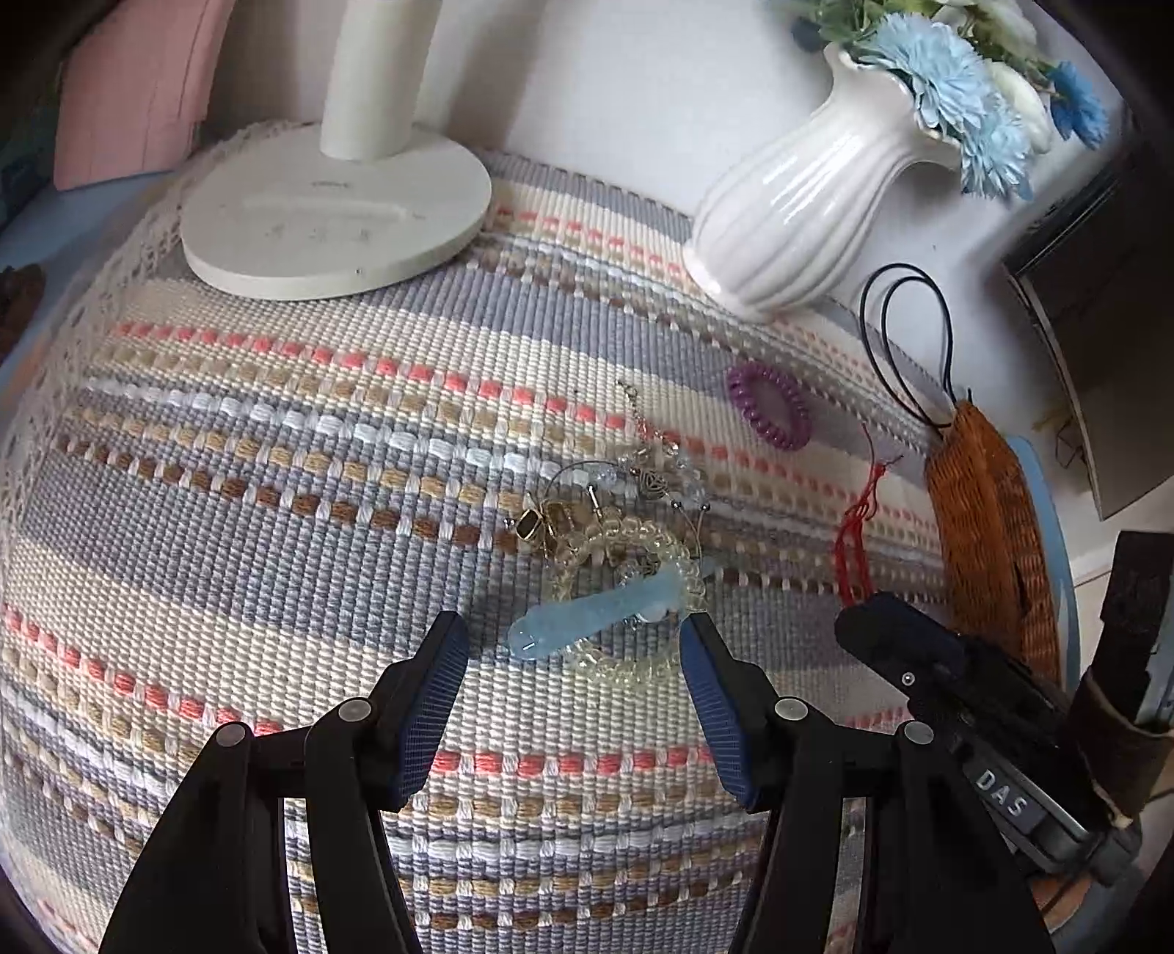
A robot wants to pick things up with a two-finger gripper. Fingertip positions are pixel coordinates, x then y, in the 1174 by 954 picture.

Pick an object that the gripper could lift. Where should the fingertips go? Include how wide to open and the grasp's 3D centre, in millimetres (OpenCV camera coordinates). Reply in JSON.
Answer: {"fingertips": [[715, 397], [809, 404]], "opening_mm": 79, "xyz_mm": [100, -52, 218]}

